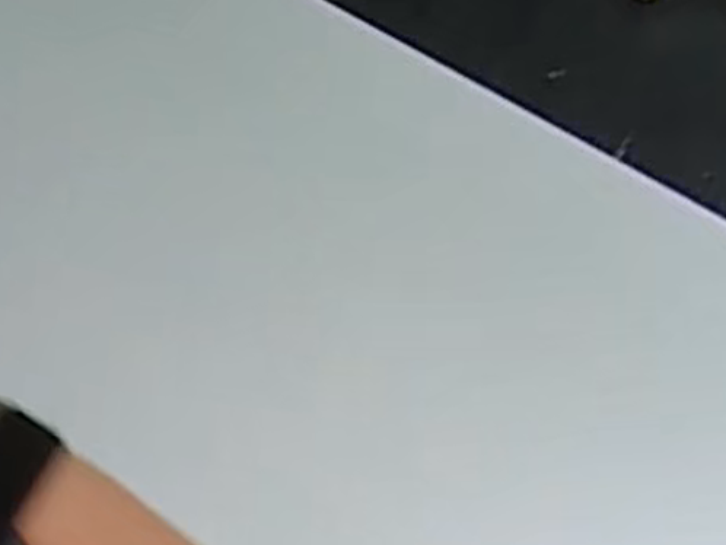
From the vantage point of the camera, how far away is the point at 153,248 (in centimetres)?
100.9

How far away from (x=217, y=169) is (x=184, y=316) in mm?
174

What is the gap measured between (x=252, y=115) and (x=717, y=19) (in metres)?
0.313

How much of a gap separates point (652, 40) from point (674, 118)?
0.089 m

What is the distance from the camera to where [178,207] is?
0.953m

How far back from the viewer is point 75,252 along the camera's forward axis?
3.512 ft

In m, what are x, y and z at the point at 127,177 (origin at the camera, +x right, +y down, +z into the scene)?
(-0.219, -0.089, 0.987)

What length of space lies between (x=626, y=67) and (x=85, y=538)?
0.521 meters

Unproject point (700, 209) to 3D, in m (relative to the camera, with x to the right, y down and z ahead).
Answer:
(0.170, -0.031, 0.601)

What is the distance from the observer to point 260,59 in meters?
0.763

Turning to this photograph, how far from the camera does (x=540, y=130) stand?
628 millimetres

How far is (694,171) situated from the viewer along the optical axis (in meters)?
0.637

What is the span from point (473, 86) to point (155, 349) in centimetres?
51.1

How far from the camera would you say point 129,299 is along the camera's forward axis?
1054 mm

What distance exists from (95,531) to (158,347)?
0.793 meters

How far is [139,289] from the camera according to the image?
105.3 cm

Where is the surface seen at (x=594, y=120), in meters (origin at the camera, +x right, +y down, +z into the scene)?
(0.125, -0.084, 0.643)

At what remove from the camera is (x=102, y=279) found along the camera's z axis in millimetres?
1077
